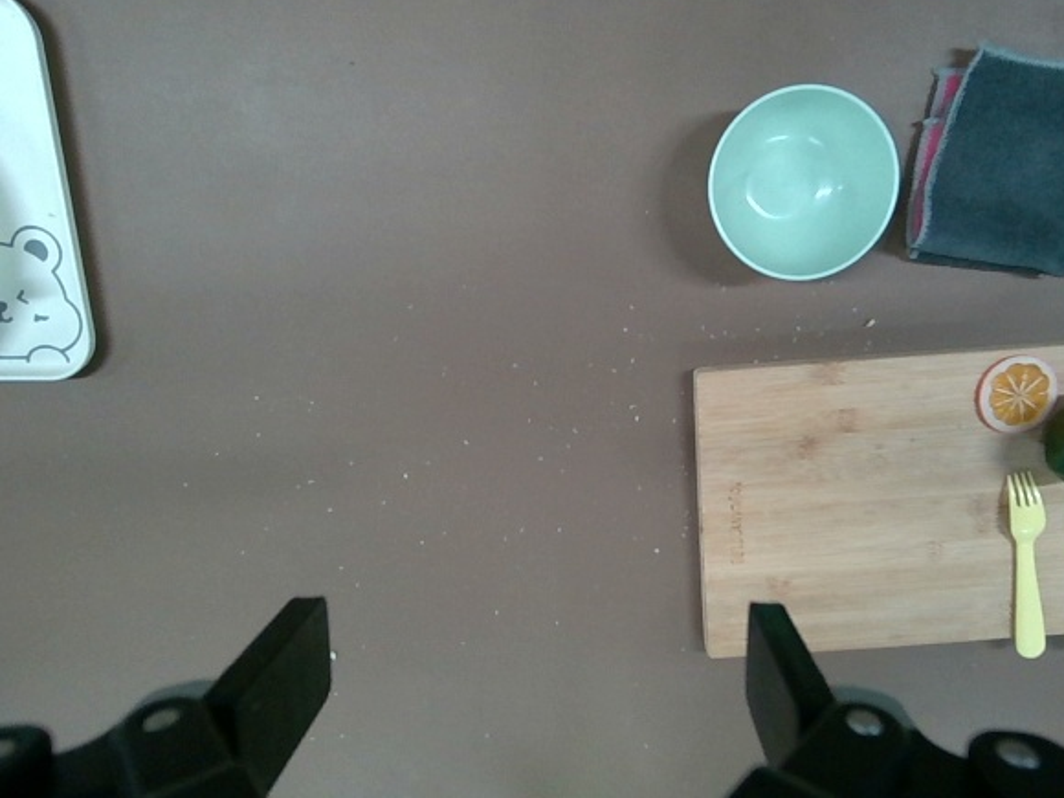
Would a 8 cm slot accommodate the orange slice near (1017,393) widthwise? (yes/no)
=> yes
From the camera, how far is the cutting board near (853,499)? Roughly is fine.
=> 53 cm
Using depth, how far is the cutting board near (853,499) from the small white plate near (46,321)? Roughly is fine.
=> 61 cm
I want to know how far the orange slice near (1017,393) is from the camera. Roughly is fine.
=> 51 cm
